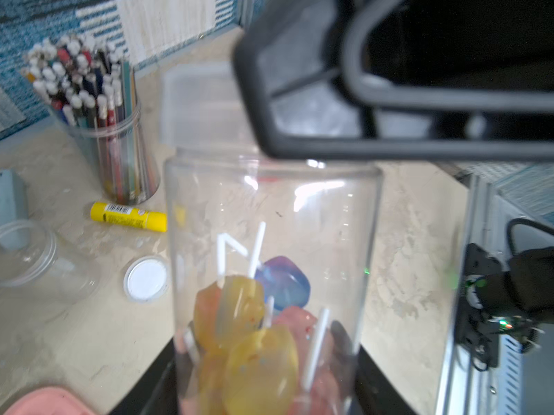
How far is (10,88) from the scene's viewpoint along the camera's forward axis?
0.316m

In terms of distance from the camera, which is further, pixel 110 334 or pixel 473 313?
pixel 473 313

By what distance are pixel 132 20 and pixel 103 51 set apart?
298mm

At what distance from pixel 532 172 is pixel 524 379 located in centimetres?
39.3

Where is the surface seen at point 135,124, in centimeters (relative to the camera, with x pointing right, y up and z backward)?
(-14.8, 8.1, -23.4)

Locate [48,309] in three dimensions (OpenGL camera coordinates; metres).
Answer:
(-0.264, -0.111, -0.259)

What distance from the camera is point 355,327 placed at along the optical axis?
1.132ft

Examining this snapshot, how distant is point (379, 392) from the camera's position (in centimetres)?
6.3

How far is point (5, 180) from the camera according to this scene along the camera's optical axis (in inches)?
10.79

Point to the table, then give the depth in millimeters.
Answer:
(52, 341), 249 millimeters

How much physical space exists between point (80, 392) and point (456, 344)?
511 millimetres

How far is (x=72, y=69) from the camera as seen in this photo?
185 mm

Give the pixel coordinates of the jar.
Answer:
(272, 215)

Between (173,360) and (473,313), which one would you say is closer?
(173,360)

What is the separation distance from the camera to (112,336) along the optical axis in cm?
26.6

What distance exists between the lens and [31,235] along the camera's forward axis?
0.190 metres

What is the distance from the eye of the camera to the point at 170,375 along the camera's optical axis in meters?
0.068

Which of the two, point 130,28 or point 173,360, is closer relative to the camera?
point 173,360

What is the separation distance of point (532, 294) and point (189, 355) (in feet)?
1.526
